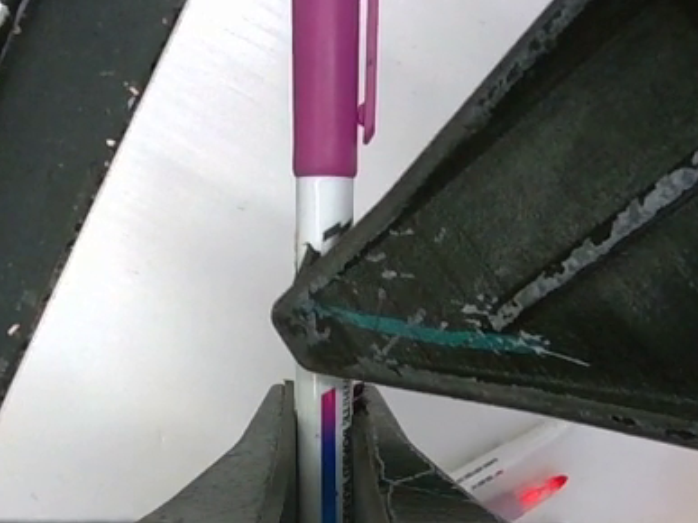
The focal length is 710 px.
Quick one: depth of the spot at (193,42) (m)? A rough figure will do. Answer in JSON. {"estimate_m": 0.23}
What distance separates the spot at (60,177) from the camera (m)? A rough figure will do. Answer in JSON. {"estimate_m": 0.23}
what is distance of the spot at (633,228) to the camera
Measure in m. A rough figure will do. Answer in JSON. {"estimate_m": 0.08}
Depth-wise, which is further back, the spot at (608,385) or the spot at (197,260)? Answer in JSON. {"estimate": "spot at (197,260)"}
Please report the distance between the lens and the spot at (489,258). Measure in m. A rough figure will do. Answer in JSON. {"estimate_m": 0.09}
